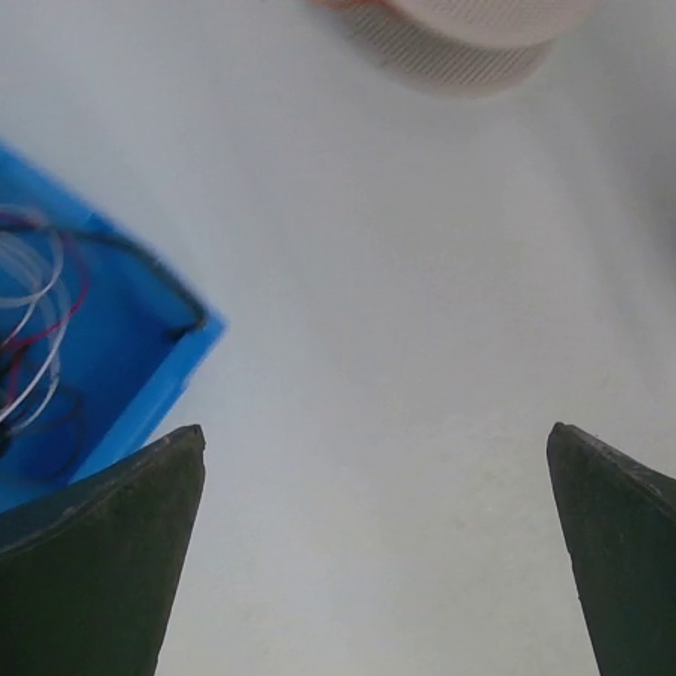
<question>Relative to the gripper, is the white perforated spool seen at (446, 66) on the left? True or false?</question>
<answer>False</answer>
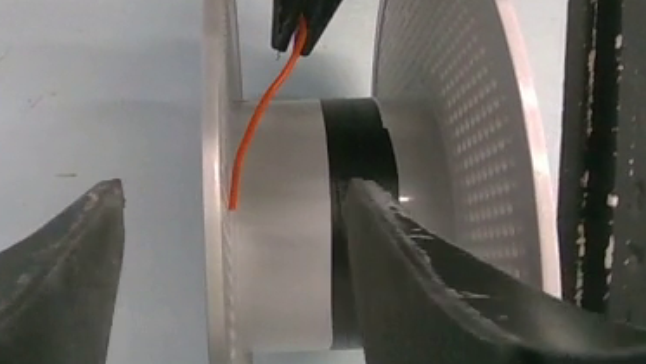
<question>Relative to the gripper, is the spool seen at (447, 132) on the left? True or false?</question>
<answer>False</answer>
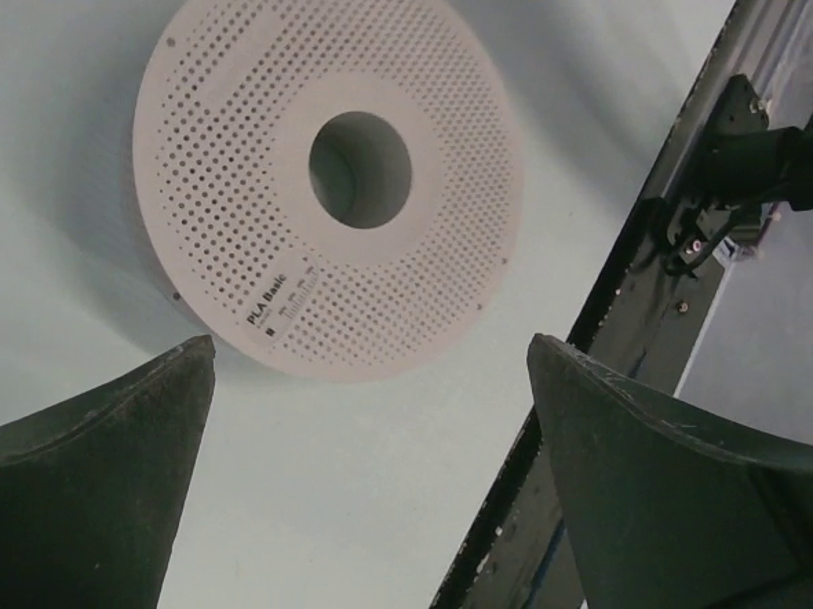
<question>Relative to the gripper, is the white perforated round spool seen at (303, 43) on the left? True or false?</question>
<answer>True</answer>
